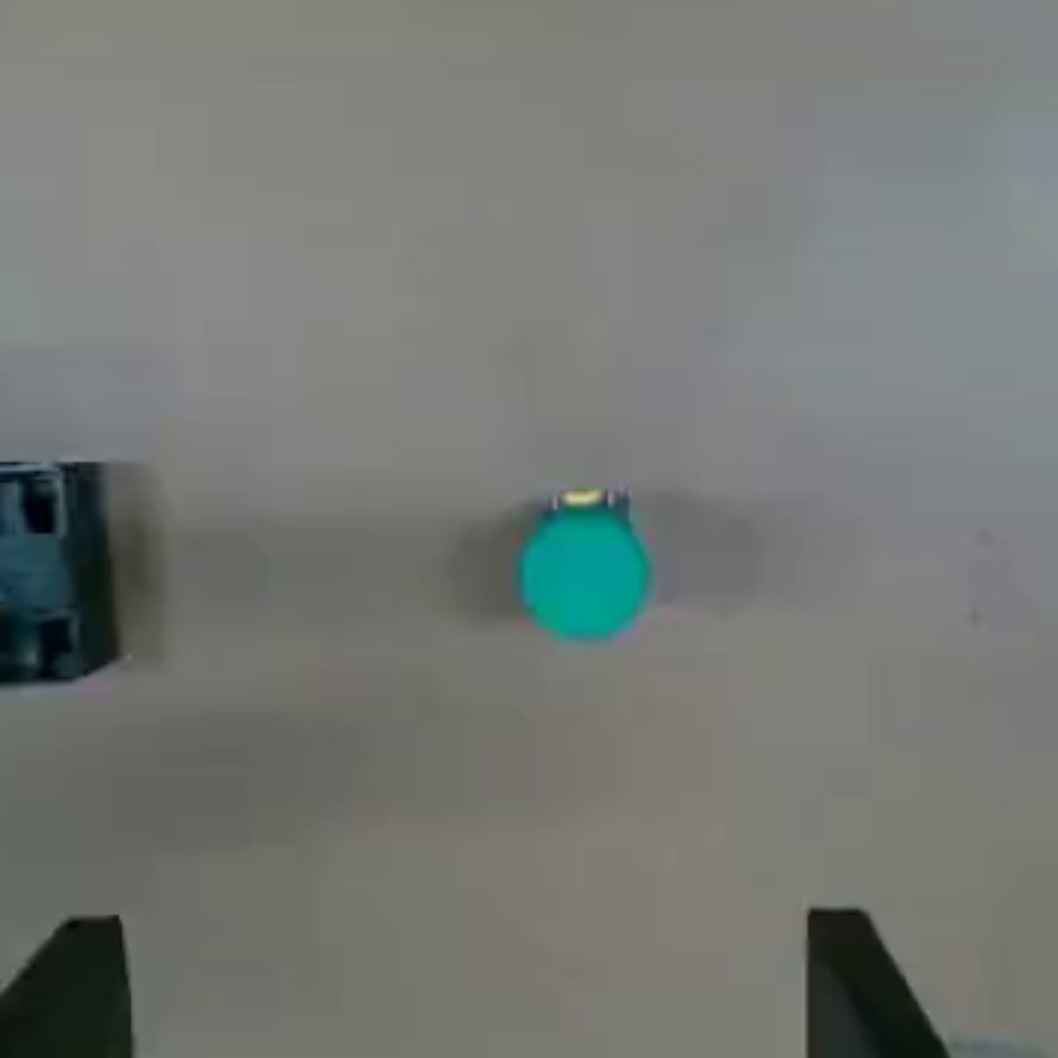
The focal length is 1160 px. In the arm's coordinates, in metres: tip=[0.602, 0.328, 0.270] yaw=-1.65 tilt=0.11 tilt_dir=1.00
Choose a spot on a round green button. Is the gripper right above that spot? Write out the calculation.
Round green button: at (585, 561)
Spot straight below the gripper: (589, 620)
Error right in the image ≈ 0.004 m
Error up in the image ≈ 0.028 m
Image right, in the arm's axes = (cos(yaw), sin(yaw)) = (cos(-1.65), sin(-1.65)) = (-0.079, -0.997)
Image up, in the arm's axes = (-sin(yaw), cos(yaw)) = (0.997, -0.079)
Move = error right × image right + error up × image up = 0.004 × (-0.079, -0.997) + 0.028 × (0.997, -0.079) = (0.028, -0.006) m
Goal = tip + move = (0.602, 0.328) + (0.028, -0.006) = (0.630, 0.322) m
Length of the move = √(0.028² + (-0.006)²) = 0.029 m
Lined up (within 0.02 m)? 0.029 ≥ 0.02, so no
